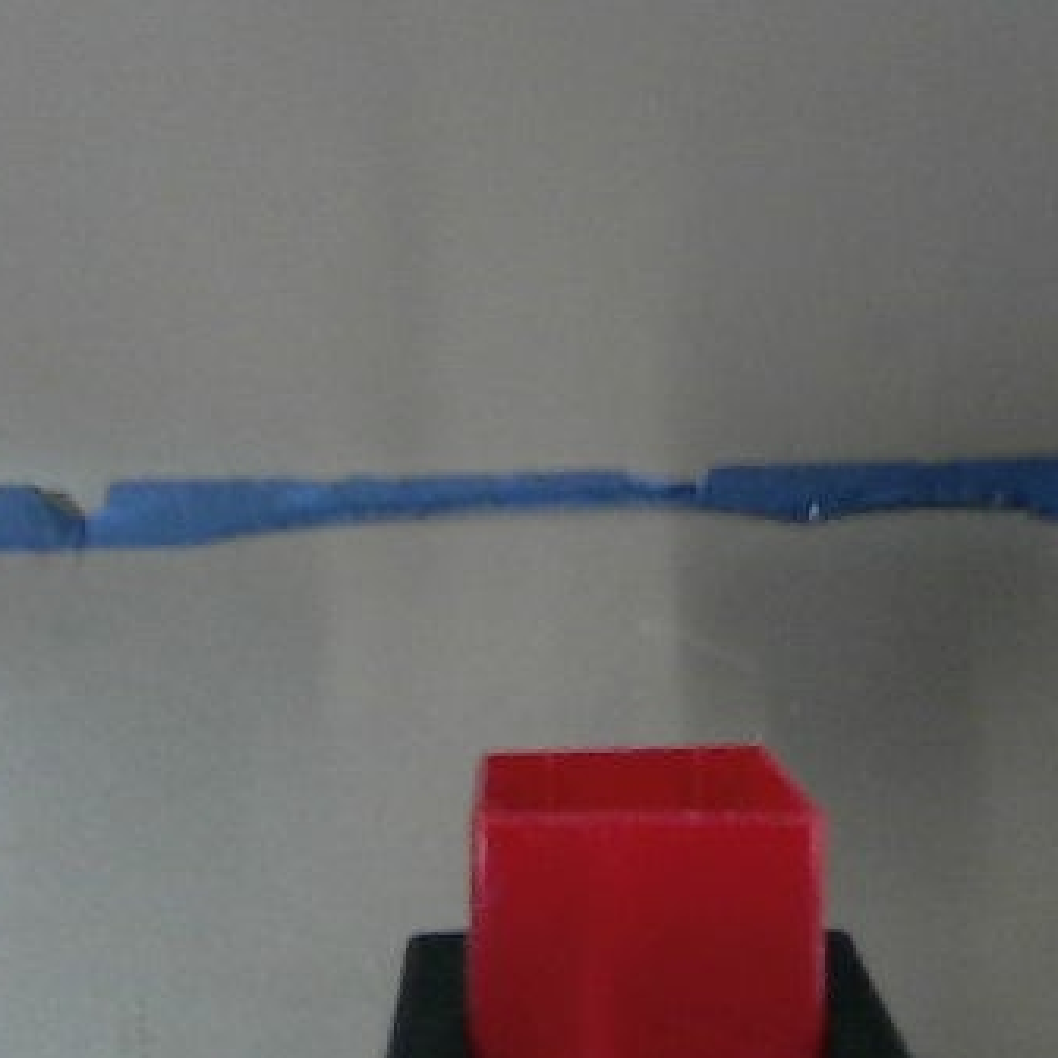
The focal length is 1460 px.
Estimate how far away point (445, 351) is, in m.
0.219
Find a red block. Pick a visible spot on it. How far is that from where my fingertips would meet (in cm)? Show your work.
Where the fingertips would meet: pixel (627, 1021), depth ~ 16.0 cm
Red block: pixel (643, 999), depth ~ 13.5 cm
Ahead = object depth - fingertip depth = 13.5 - 16.0 = -2.5 cm
Right of the fingertips ~ 0.0 cm
Down from the fingertips ~ -1.1 cm
Total distance = sqrt(ahead**2 + right**2 + down**2) = sqrt((-2.5)**2 + 0.0**2 + (-1.1)**2) = 2.7 cm
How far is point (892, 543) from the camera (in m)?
0.221
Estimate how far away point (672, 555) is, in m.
0.220
